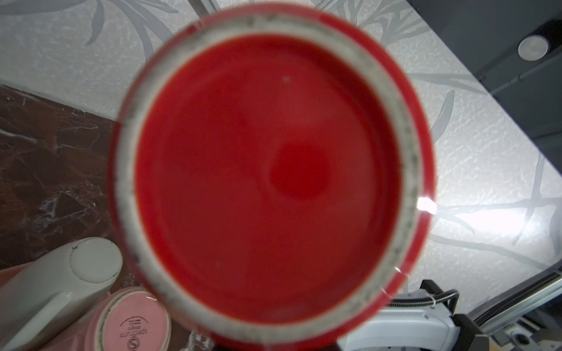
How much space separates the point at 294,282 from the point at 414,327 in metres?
0.317

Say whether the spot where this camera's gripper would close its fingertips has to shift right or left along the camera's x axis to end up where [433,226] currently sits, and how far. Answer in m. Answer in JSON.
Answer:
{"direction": "right", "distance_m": 0.482}

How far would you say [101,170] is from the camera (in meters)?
0.418

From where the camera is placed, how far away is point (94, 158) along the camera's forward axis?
1.373ft

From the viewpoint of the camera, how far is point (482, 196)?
1.949 ft

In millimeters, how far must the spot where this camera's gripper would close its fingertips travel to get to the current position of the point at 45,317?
252

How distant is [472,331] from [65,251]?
499mm

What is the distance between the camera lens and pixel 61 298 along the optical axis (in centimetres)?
19.3

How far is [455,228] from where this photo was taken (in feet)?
1.983

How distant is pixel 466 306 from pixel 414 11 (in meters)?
0.887

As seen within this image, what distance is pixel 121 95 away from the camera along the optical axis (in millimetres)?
534

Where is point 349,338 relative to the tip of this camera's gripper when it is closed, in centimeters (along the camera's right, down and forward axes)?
(9.4, 15.3, 16.9)

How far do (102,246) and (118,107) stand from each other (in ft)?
1.565

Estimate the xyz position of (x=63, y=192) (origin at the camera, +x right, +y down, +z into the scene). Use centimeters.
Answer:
(-36.5, 2.8, 33.1)

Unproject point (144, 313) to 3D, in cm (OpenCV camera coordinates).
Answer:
(-15.3, 14.6, 22.2)

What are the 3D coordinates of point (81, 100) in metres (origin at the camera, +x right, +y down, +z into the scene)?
(-0.485, -0.171, 0.481)

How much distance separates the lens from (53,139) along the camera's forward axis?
367mm

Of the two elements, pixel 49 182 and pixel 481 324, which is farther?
pixel 481 324

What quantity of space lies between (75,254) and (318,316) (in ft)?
0.895

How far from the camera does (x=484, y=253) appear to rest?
58.6 centimetres

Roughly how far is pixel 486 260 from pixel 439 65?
1.903 ft

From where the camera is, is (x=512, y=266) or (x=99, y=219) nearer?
(x=99, y=219)

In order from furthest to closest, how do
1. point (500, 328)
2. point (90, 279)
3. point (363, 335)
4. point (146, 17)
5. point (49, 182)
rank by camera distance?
point (500, 328)
point (146, 17)
point (49, 182)
point (363, 335)
point (90, 279)

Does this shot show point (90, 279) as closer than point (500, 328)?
Yes

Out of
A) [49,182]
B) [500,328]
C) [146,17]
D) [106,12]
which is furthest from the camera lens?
[500,328]

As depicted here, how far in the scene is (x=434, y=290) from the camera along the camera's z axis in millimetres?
321

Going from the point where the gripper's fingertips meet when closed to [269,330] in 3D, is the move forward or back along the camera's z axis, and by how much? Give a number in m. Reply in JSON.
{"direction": "back", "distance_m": 0.034}
